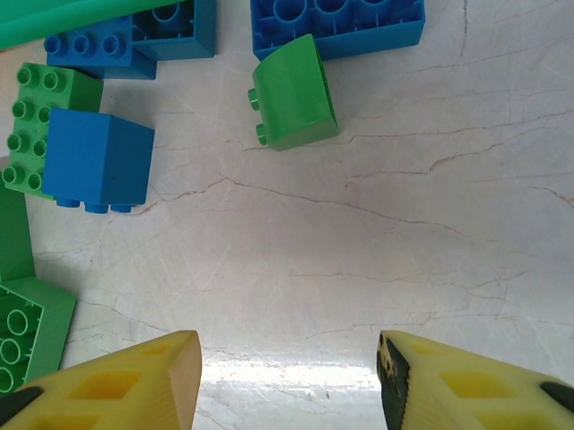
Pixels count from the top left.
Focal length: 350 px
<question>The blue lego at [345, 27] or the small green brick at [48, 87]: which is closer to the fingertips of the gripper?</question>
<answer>The blue lego.</answer>
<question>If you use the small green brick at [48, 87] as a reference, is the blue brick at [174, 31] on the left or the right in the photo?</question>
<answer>Right.</answer>
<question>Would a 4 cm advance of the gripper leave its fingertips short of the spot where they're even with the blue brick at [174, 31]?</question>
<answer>Yes.</answer>
